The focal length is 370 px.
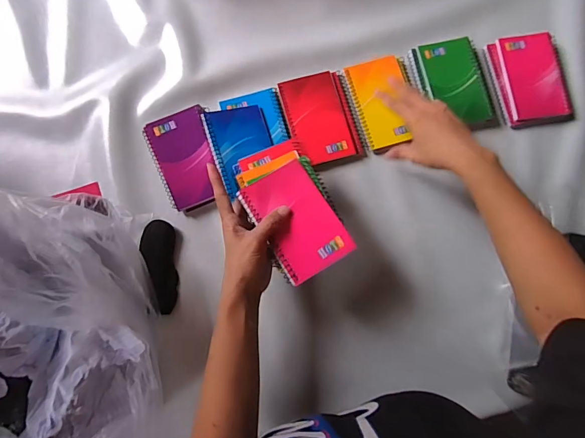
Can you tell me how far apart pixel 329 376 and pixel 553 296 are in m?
0.277

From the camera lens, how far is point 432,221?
521mm

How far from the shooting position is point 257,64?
54.4 centimetres

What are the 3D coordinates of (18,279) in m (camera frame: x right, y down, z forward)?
(-0.266, 0.059, 0.363)

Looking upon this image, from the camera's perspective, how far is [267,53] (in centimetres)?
54.7

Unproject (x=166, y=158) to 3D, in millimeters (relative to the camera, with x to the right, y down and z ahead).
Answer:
(-174, -84, 518)

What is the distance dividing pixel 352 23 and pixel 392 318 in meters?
0.440

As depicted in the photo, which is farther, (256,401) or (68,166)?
(68,166)

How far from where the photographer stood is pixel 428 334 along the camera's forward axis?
48.5 cm

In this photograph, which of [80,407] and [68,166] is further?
[68,166]

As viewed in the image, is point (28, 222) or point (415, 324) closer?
point (28, 222)

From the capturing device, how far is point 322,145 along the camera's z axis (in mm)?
531

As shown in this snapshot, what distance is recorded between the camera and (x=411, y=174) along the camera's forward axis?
0.535m

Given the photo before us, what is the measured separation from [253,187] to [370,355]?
0.868 ft

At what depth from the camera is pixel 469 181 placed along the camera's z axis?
0.404 metres

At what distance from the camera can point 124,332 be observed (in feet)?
1.359

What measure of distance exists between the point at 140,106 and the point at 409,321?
47.4cm

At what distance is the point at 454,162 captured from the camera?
0.415 m

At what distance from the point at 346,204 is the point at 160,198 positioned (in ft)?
0.854

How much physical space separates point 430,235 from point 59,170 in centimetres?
52.1

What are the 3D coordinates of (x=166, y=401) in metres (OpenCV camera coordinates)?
(-0.161, 0.232, 0.476)
